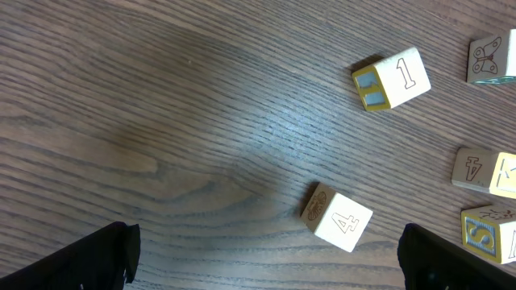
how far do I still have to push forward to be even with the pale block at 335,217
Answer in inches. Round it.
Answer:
2
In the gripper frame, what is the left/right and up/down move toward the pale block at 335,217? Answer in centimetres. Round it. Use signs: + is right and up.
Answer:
[+5, -4]
